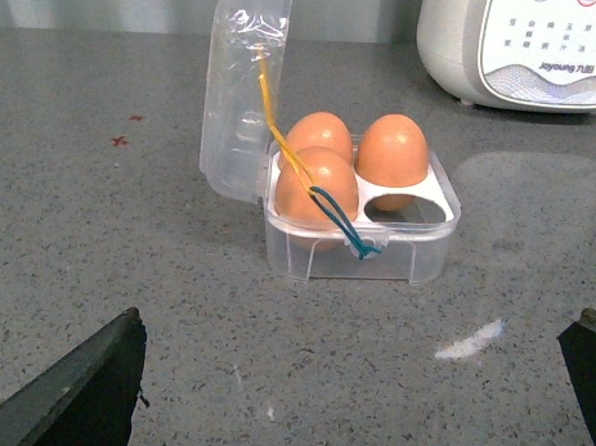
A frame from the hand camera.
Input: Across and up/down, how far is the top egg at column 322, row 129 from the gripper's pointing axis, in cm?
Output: Left 0.1 cm; down 3.0 cm.
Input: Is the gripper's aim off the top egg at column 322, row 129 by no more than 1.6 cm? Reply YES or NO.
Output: NO
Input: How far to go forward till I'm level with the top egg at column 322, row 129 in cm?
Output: Approx. 19.5 cm.
